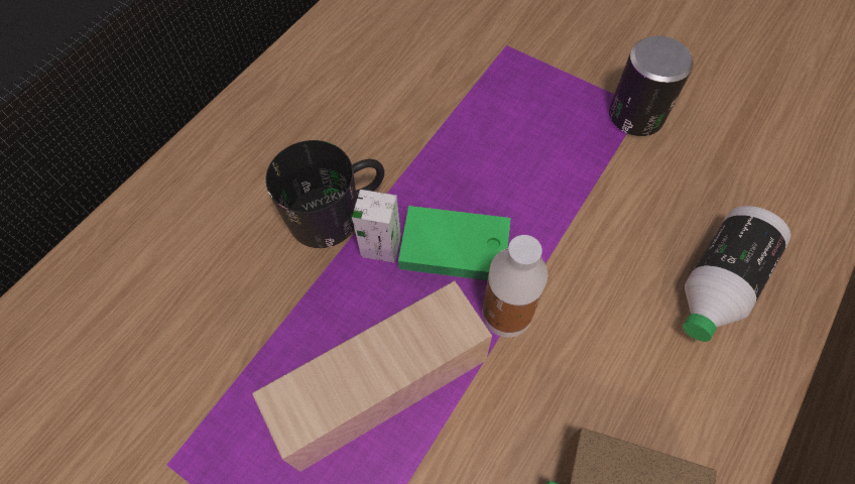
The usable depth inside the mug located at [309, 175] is 89 millimeters.
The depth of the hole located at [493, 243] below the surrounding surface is 6 millimeters.
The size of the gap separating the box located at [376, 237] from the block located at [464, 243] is 5 millimeters.
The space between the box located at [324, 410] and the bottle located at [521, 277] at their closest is 22 millimeters.
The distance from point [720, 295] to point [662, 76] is 262 millimeters.
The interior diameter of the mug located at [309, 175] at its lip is 94 millimeters.
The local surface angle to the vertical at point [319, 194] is 89 deg.
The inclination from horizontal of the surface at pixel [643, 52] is 0 deg.
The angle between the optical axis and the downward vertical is 28 deg.
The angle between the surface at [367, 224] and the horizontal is 89 deg.
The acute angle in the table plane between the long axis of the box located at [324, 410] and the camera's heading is 60 deg.
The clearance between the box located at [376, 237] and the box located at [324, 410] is 87 millimeters.
